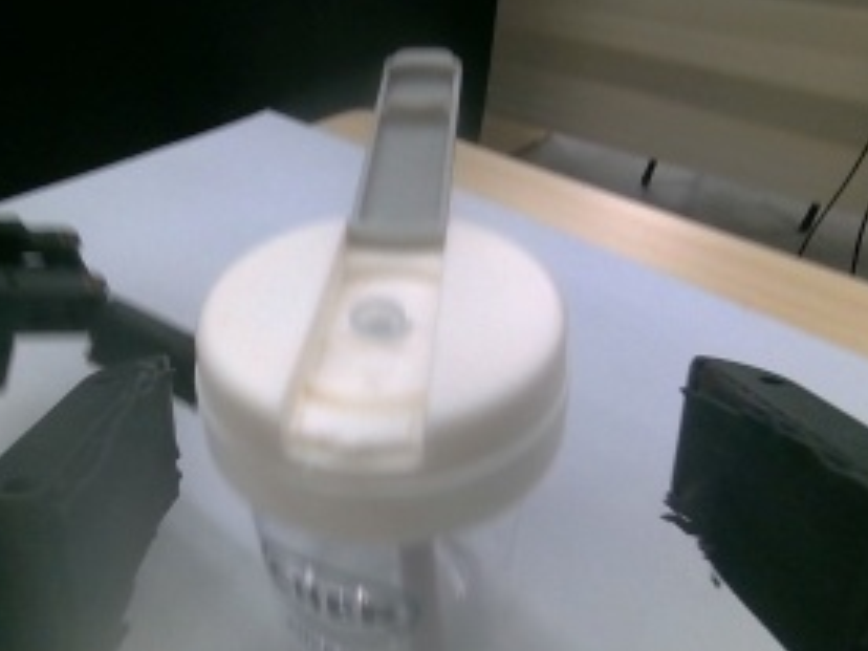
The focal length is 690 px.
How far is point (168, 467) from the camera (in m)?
0.091
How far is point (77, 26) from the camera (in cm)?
72.4
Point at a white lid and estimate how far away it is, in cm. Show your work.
Position in the image: (382, 353)
Edge pixels: (199, 382), (564, 382)
Span in pixels = 564 - 199 = 365 px
True span ≈ 7.1 cm
Depth = focal length · true span / span in pixels = 690 · 7.1 / 365 = 13.4 cm
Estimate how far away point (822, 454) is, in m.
0.070
